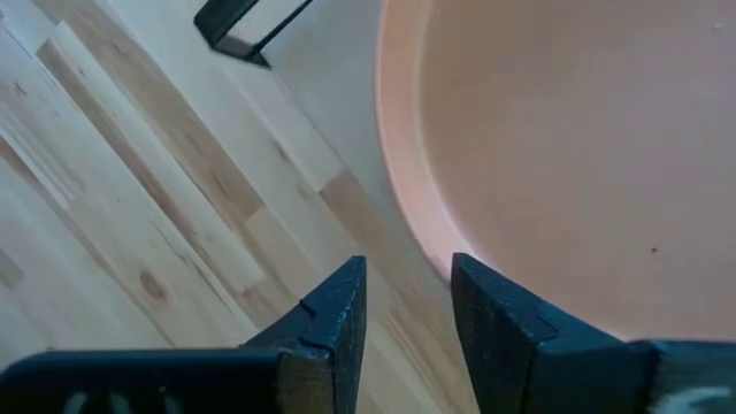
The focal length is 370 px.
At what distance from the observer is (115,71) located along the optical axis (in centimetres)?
31.9

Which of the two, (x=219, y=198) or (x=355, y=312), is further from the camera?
(x=219, y=198)

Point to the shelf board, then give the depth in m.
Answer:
(334, 150), 0.303 m

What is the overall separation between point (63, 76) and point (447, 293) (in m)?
0.39

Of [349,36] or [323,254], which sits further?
[323,254]

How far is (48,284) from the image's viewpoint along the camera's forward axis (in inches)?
15.11

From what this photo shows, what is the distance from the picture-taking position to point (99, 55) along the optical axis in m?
0.32

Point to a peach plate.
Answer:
(541, 137)

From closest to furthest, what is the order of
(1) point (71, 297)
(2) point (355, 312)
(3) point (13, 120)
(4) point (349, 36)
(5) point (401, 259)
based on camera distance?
1. (2) point (355, 312)
2. (4) point (349, 36)
3. (5) point (401, 259)
4. (3) point (13, 120)
5. (1) point (71, 297)

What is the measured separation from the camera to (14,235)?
377 mm

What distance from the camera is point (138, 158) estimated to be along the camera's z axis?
33.4 cm

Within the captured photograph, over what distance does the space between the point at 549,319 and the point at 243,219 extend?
0.993 ft

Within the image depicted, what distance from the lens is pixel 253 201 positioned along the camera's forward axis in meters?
0.33

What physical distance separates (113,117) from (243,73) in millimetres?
133

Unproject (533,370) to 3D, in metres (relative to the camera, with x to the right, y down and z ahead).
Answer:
(0.026, 0.027, 0.062)

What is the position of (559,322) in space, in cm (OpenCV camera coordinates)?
(3.3, 2.0, 6.6)

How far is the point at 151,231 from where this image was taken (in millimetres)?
349

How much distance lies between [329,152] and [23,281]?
36.5cm

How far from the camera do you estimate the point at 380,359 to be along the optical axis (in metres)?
0.34
